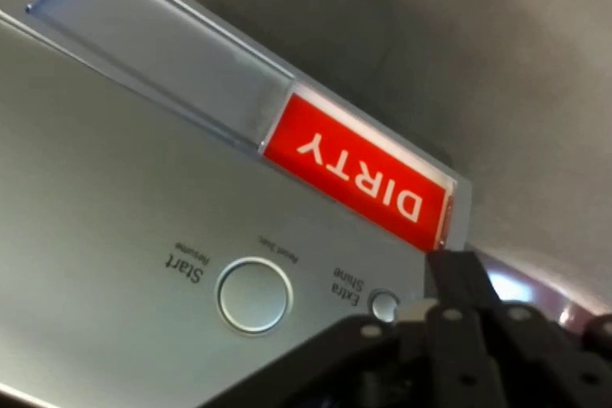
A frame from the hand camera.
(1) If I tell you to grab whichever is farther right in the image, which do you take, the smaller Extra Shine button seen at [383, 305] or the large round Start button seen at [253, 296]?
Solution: The smaller Extra Shine button
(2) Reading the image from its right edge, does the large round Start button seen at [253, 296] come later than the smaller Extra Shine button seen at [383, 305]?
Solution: Yes
